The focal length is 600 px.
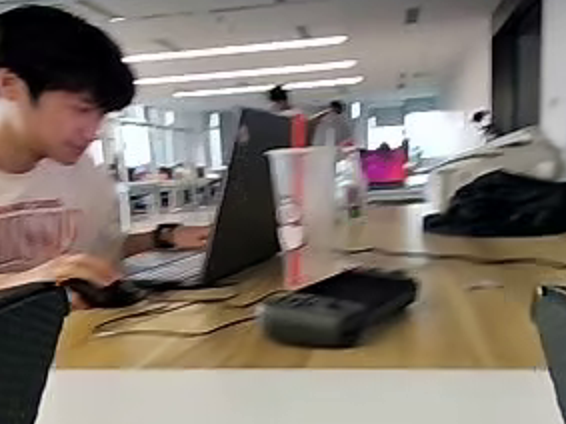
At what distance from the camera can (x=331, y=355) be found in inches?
19.36

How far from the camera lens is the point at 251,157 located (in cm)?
76.8

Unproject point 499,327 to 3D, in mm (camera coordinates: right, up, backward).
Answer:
(198, -106, -538)

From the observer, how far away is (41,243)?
0.898m

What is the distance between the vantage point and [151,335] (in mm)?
598

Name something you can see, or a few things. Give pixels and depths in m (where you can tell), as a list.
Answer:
- wooden desk [511, 331]: 0.520 m
- see-through cup [297, 203]
- laptop [245, 203]: 0.793 m
- dark flat box [339, 301]

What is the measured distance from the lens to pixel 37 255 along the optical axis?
2.941 ft

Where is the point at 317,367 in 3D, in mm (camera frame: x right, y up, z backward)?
(27, -122, -462)

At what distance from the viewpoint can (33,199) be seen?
0.899m

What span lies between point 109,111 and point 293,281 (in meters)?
0.374

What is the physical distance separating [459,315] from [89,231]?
596 millimetres

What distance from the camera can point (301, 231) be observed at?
0.720 meters

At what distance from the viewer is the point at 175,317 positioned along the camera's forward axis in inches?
26.14
